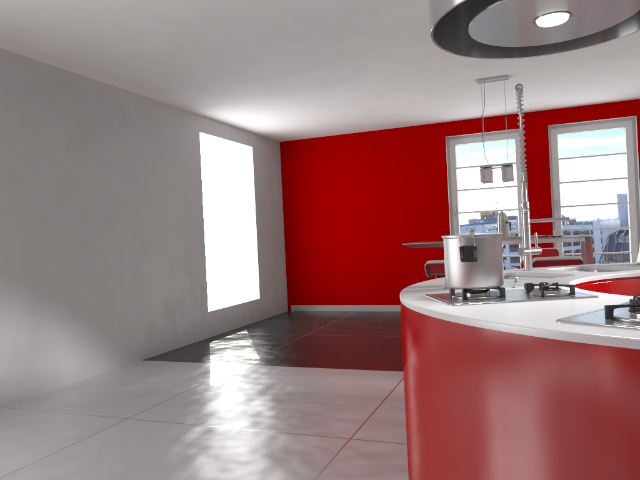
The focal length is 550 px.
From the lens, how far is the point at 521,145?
2651 millimetres

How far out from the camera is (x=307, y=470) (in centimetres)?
262

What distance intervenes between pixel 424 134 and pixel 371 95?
6.46 feet

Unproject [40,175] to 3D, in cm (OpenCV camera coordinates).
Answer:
(-219, -51, 434)

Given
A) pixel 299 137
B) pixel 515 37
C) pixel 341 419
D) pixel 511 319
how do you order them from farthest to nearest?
pixel 299 137
pixel 341 419
pixel 515 37
pixel 511 319

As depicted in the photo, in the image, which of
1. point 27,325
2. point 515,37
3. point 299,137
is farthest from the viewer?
point 299,137

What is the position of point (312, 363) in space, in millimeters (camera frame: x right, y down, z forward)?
(-69, 1083, 4864)

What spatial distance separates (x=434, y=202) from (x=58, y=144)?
4.88m

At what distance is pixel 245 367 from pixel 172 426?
151 centimetres

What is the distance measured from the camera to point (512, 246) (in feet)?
24.4

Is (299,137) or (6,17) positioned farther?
(299,137)

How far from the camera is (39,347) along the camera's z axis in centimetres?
426

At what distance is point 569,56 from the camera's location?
16.2ft

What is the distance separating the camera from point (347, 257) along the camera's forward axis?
26.7 ft

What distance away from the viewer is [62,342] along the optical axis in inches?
176

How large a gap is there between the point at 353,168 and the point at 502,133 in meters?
2.10

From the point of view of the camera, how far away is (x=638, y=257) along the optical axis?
9.38 feet

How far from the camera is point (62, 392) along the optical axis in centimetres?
429

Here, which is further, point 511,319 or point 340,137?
point 340,137

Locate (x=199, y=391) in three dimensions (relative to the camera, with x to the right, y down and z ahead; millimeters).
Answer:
(-899, 1126, 4118)

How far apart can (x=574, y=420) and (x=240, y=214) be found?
6.86 m

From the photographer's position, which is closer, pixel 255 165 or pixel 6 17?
pixel 6 17

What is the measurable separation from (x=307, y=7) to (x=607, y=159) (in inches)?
199
